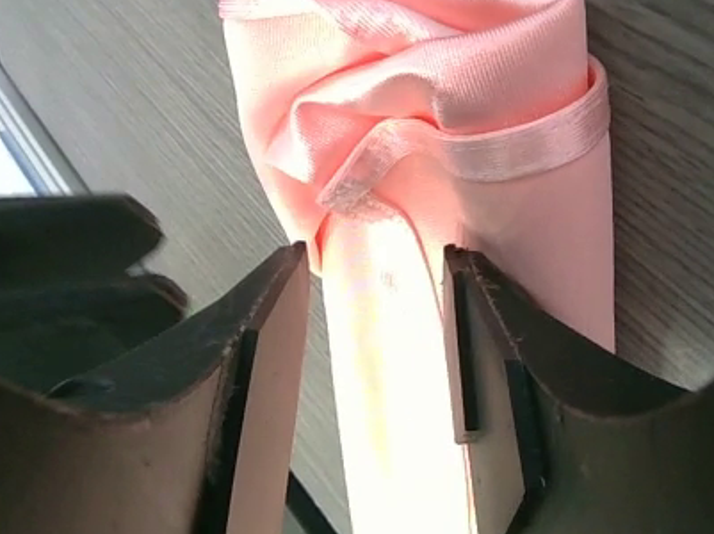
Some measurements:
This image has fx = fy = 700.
How far do I need to slide sideways to line up with the cloth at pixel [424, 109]? right: 0.009 m
